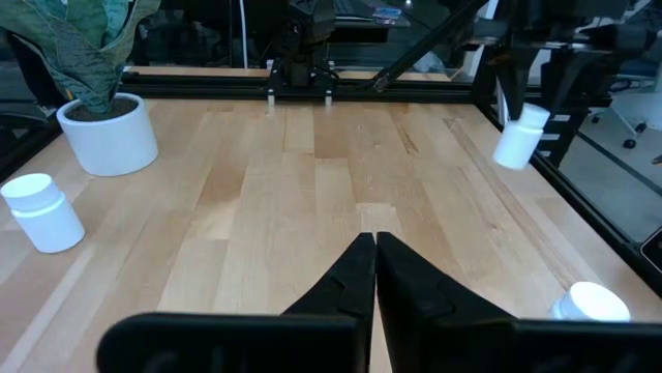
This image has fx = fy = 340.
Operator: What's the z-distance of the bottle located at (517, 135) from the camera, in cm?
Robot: about 38.1 centimeters
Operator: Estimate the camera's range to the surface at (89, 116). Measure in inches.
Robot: about 15.8 inches
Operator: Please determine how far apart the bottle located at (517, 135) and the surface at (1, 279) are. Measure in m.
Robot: about 0.532 meters
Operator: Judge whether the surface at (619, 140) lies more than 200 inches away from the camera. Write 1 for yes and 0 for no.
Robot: 0
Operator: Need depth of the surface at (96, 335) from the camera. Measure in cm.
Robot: about 26.0 centimeters
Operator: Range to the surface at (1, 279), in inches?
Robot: about 11.6 inches
